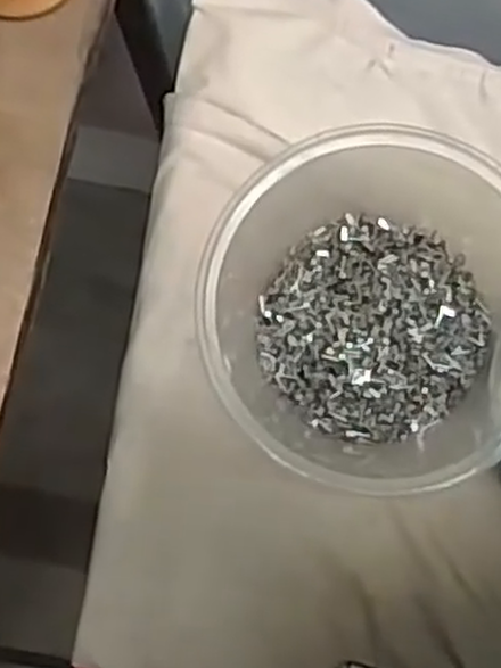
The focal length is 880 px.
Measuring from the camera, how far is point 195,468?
399mm

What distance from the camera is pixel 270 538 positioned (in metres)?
0.390

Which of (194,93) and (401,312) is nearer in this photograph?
(401,312)

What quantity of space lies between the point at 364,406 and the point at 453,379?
0.141 feet

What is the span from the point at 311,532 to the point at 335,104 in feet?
0.663

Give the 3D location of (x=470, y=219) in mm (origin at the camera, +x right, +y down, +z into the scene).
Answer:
(100, -52, 391)

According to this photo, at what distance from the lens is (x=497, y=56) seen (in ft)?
1.485

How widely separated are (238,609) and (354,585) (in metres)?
0.053

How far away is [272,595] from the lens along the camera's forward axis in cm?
38.8

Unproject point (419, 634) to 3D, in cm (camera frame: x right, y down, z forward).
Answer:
(7.6, 13.6, 38.3)

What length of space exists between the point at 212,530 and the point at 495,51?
0.281 metres

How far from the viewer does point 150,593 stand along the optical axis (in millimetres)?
398

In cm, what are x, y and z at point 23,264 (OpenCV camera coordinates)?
(-9.5, -2.9, 39.0)

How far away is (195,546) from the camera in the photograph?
39.5cm

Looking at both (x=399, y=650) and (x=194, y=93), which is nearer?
(x=399, y=650)

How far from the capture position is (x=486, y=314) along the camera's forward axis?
0.391 m

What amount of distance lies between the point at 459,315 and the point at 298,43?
0.153 m

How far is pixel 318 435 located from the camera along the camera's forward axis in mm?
401

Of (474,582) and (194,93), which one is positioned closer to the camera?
(474,582)

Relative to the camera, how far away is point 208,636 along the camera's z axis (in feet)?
1.281

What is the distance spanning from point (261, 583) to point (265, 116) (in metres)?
0.216
